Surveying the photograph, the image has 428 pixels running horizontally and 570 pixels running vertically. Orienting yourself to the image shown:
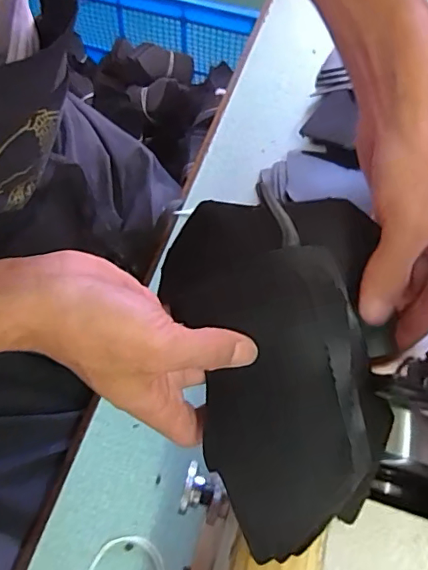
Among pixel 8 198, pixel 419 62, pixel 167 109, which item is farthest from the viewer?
pixel 167 109

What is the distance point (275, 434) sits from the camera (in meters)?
0.286

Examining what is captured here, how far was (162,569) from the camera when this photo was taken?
400 mm

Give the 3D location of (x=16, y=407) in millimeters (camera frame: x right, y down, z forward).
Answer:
(-168, 102, 435)

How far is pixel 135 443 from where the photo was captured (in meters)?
0.431

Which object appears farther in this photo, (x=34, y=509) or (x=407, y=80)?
(x=34, y=509)

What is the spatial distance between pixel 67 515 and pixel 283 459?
0.216 metres

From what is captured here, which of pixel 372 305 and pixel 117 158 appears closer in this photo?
pixel 372 305

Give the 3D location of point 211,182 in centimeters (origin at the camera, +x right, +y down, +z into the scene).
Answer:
(-0.3, -11.0, 53.0)

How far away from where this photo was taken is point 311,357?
0.948 feet

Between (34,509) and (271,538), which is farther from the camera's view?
(34,509)

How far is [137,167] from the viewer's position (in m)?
0.512

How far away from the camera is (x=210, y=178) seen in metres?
0.531

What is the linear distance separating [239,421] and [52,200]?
238 mm

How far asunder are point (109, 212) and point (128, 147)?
0.075 m

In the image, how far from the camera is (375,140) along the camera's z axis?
10.85 inches

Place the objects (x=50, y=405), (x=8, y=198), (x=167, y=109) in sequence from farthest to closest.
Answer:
(x=167, y=109) → (x=50, y=405) → (x=8, y=198)

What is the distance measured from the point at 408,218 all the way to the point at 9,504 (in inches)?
15.24

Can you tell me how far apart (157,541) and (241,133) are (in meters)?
0.400

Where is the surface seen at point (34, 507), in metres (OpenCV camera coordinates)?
(-0.152, 0.184, 0.444)

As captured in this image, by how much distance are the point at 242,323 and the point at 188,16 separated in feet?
3.348

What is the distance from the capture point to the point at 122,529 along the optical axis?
409 mm

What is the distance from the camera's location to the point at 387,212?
261mm
